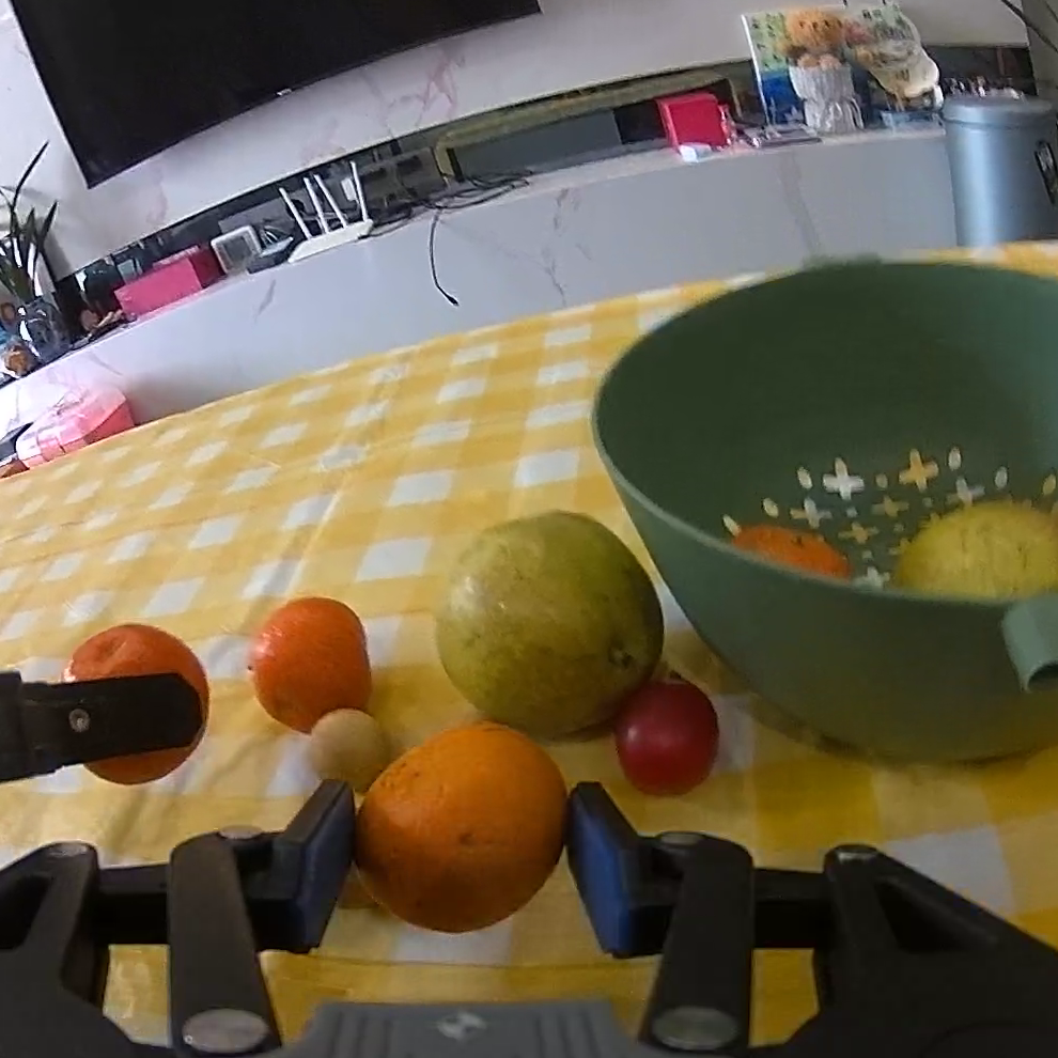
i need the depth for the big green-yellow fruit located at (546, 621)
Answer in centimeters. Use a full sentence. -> In camera coordinates, the big green-yellow fruit located at (546, 621) has a depth of 21.0 centimeters.
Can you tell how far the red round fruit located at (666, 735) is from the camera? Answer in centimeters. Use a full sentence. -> The depth of the red round fruit located at (666, 735) is 20.5 centimeters.
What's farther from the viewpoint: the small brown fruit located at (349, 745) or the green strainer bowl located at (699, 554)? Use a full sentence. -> Between the small brown fruit located at (349, 745) and the green strainer bowl located at (699, 554), the one lying at greater depth is the small brown fruit.
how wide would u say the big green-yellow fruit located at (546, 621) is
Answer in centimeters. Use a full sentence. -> The real width of the big green-yellow fruit located at (546, 621) is roughly 6.3 centimeters.
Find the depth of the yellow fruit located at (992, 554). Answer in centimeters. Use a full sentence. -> The yellow fruit located at (992, 554) sits 15.8 centimeters from the camera.
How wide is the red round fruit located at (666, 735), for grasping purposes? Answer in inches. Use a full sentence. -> The true width of the red round fruit located at (666, 735) is 1.1 inches.
